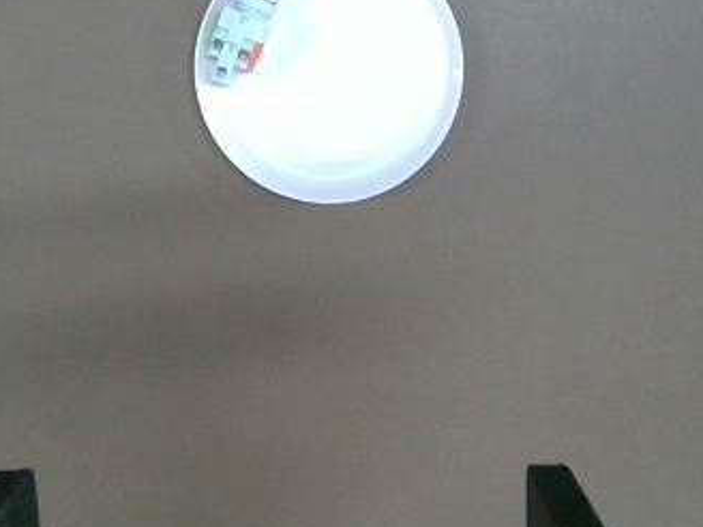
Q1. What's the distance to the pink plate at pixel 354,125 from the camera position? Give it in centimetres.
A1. approximately 58.2 cm

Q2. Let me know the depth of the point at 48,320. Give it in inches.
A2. approximately 24.3 in

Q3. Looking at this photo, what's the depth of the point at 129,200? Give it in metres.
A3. approximately 0.598 m

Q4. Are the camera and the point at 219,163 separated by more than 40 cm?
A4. yes

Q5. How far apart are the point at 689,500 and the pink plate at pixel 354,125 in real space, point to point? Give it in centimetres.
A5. approximately 37.7 cm

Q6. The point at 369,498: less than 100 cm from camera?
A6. yes

